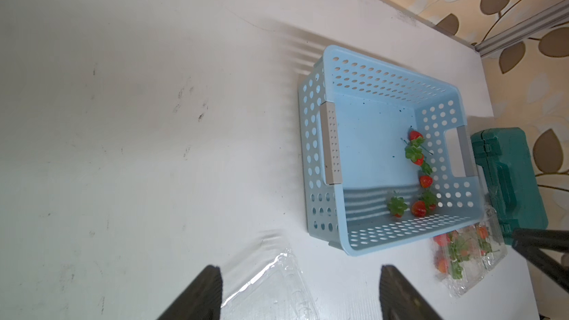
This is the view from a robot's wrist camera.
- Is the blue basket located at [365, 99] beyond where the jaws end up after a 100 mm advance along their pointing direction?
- yes
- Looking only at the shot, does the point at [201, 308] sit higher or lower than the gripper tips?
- lower
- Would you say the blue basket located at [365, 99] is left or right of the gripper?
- right
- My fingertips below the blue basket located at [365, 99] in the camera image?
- yes
